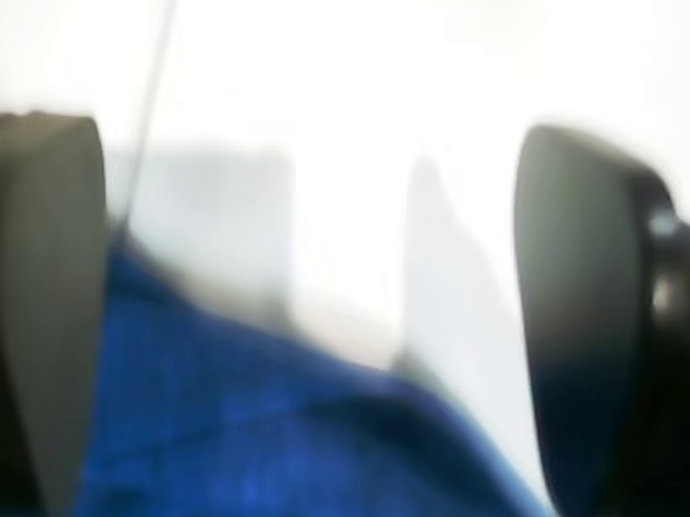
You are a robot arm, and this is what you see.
The estimated depth of the point at column 172, row 163 from the camera is 6.4 inches.
Comparing how far the point at column 384, row 109 and the point at column 623, row 319 are from the camera, the nearer is the point at column 623, row 319.
The depth of the point at column 199, row 182 is 6.4 inches.
Measured in 3D, the distance from the point at column 355, row 89 to the point at column 246, row 421 is 2.3 inches.
The distance between the camera and the point at column 246, row 421 comes out to 6.2 inches.
The actual distance between the point at column 623, row 319 and the point at column 497, row 177 is close to 3.4 inches.
The distance from the camera to the point at column 355, row 89 is 6.4 inches.
The point at column 199, row 182 lies at a distance from the point at column 172, row 163 of about 0.2 inches.
